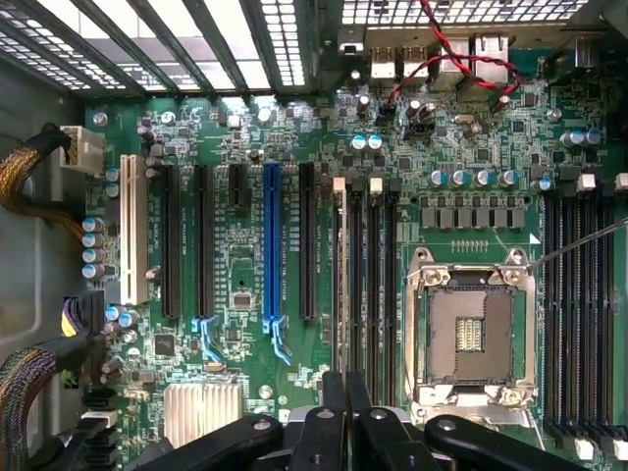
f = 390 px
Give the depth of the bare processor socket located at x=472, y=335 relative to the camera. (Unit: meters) 0.227 meters
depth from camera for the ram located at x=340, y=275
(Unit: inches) 8.9 inches
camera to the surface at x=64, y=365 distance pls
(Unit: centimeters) 17.0 centimeters
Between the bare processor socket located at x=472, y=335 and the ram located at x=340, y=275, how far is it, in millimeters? 86 millimeters
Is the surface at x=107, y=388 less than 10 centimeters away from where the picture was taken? No
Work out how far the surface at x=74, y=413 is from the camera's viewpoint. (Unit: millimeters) 229 millimeters
